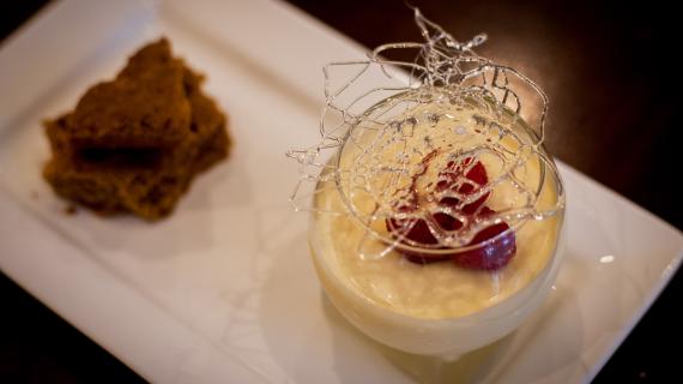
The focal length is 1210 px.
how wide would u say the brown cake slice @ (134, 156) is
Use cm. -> About 7 centimeters.
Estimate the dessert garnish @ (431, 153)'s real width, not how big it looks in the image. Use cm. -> Something like 9 centimeters.
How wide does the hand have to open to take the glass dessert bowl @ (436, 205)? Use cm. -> Probably around 9 centimeters.
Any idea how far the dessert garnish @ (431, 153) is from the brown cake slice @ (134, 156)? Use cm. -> Somewhere around 14 centimeters.
